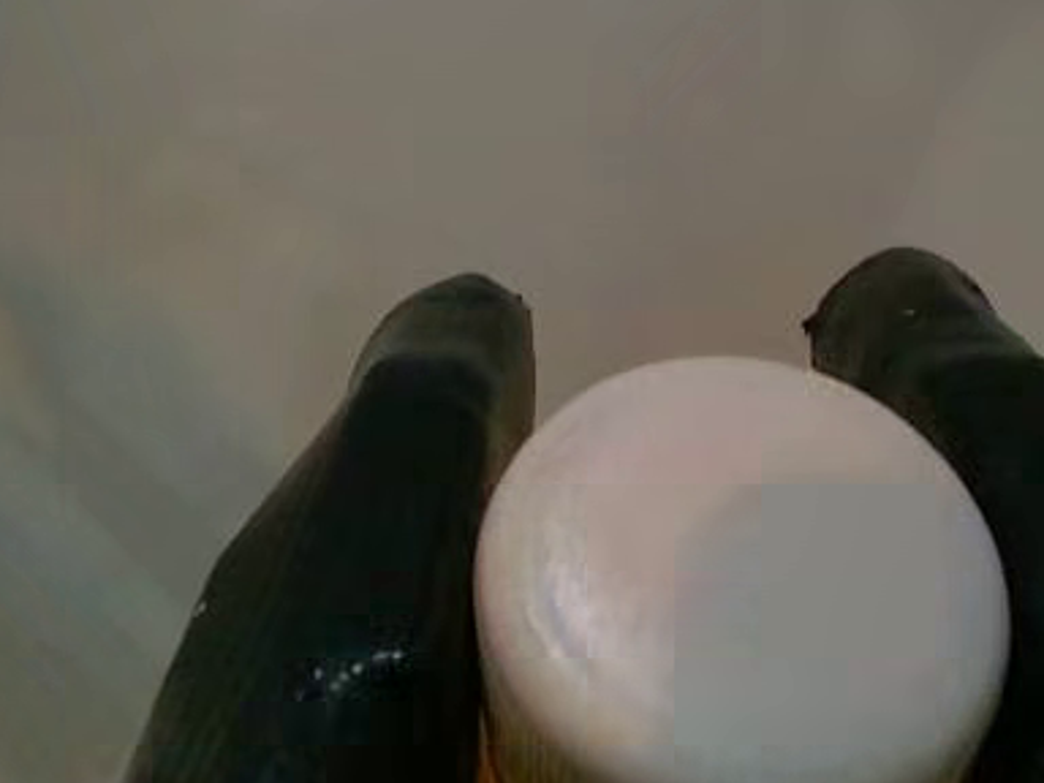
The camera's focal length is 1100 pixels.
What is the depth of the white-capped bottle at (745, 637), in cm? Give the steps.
True size ≈ 2.9 cm
Edge pixels: (479, 637), (1007, 637)
Apparent size = 1007 - 479 = 528 px
Distance from the camera = focal length * true size / apparent size = 1100 * 2.9 / 528 = 6.0 cm
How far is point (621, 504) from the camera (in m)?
0.06
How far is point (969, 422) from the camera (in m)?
0.07
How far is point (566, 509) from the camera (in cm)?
6.2
